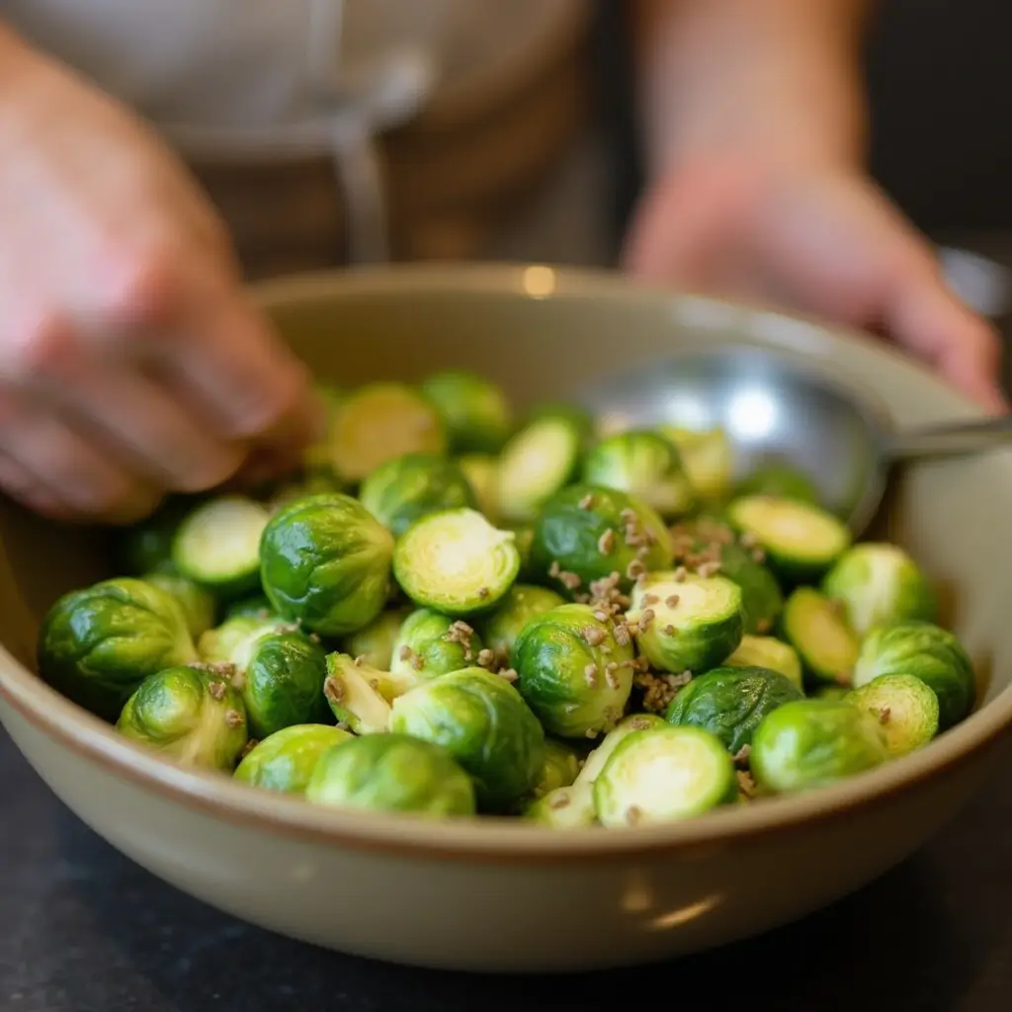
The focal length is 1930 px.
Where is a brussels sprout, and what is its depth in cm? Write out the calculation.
Pixel: (392, 778)
Endpoints: (313, 770), (473, 787)
Span in the image = √((473 - 313)² + (787 - 770)²) = 161 px
True span ≈ 3.7 cm
Distance = focal length · true span / span in the image = 1930 · 3.7 / 161 = 44.4 cm
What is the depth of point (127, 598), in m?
0.517
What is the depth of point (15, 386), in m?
0.517
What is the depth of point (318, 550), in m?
0.510
